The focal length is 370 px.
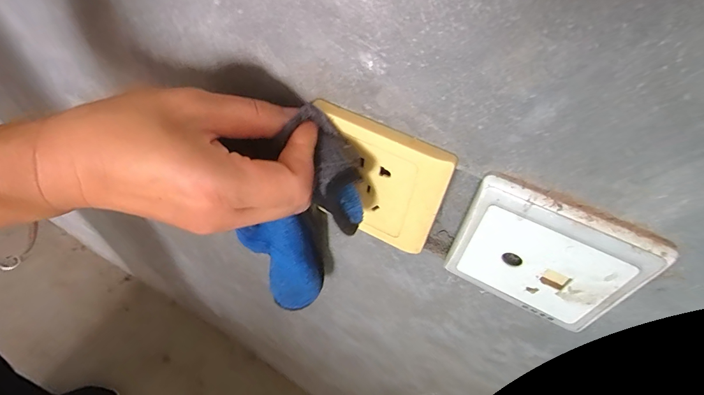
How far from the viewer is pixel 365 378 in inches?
20.55

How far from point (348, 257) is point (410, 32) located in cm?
19.8

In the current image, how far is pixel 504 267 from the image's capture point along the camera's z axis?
208 millimetres

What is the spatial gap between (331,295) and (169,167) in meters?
0.263

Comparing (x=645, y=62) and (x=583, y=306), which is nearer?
(x=645, y=62)

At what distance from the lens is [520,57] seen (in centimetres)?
14.2

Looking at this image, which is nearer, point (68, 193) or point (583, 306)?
point (68, 193)

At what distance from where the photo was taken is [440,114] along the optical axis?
17.7 centimetres

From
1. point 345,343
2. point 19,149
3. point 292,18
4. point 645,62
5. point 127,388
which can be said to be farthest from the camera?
point 127,388

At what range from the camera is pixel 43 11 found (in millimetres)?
313

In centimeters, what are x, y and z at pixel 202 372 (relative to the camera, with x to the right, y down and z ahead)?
(-31.8, 37.3, 79.4)

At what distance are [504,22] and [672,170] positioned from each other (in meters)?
0.085

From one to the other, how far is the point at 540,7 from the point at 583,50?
0.021 meters

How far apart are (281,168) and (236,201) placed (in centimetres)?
2.6

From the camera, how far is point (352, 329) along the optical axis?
0.421 metres

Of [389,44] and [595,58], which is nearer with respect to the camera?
[595,58]

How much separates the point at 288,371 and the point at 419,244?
63.1cm

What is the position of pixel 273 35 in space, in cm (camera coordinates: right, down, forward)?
(-4.2, -8.6, 19.8)

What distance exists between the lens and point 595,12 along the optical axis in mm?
120

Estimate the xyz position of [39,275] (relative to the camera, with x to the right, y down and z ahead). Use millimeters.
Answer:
(-754, 188, 899)

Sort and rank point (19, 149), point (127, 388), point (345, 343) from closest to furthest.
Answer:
point (19, 149), point (345, 343), point (127, 388)

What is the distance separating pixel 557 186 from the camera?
170 millimetres

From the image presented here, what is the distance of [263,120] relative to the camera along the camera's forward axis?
7.68 inches
